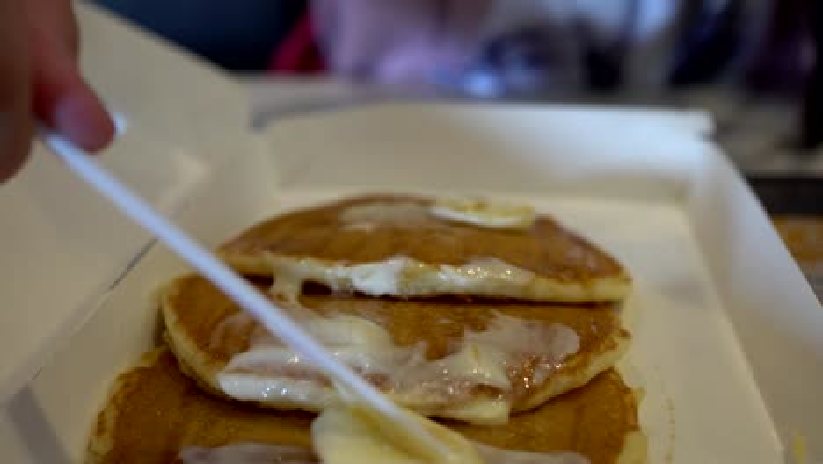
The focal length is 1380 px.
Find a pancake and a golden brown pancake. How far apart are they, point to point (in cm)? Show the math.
Pancake: pixel (408, 333), depth ≈ 36.9 cm
Golden brown pancake: pixel (405, 329), depth ≈ 37.1 cm
Difference in the image plane ≈ 0.1 cm
Depth difference = 37.1 - 36.9 = 0.2 cm
Total distance = √(difference in the image plane² + depth difference²) = √(0.1² + 0.2²) = 0.2 cm
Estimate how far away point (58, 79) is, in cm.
30.5
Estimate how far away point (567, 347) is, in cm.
37.2
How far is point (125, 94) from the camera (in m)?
0.488
